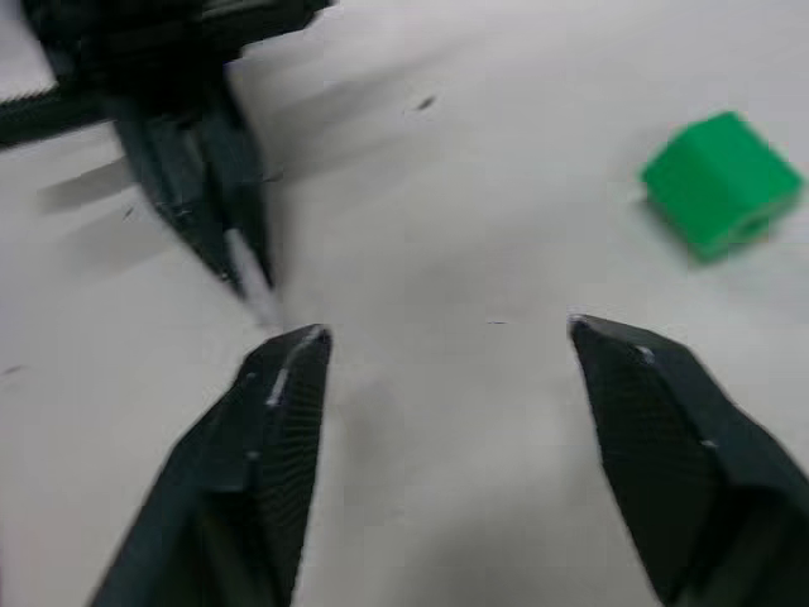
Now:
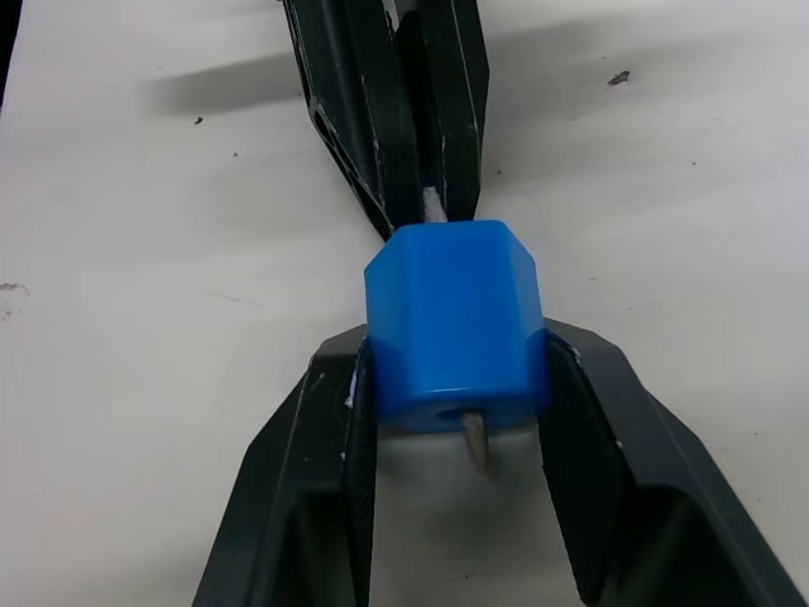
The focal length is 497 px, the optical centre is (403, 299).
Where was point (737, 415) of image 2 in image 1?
[537, 303]
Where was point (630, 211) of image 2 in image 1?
[444, 197]
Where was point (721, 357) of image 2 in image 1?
[520, 271]
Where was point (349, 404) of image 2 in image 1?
on the gripper
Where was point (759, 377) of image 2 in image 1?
[546, 276]
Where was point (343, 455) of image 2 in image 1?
on the gripper
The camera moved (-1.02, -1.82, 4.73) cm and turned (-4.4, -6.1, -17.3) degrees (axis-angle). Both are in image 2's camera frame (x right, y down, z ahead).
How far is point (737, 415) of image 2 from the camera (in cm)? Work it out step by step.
In image 1: (537, 303)
Lens distortion: small
With the camera's turn undone = (537, 303) rotated by (4.4, 6.1, 17.3) degrees = (593, 314)
Shift in x = 593 - 737 = -144 px
Pixels from centre = 593 - 403 = 190 px
Depth = (focal length * move right - pixels from centre * move ahead) / shift = (497 * (-1.02) - 190 * 4.73) / (-144) = (-506.94 - 898.7) / (-144) = -1405.64 / (-144) = 9.8 cm
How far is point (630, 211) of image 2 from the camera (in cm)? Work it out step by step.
In image 1: (444, 197)
Lens distortion: small
With the camera's turn undone = (444, 197) rotated by (4.4, 6.1, 17.3) degrees = (534, 181)
Shift in x = 534 - 630 = -96 px
Pixels from centre = 534 - 403 = 131 px
Depth = (focal length * move right - pixels from centre * move ahead) / shift = (497 * (-1.02) - 131 * 4.73) / (-96) = (-506.94 - 619.63) / (-96) = -1126.57 / (-96) = 11.7 cm
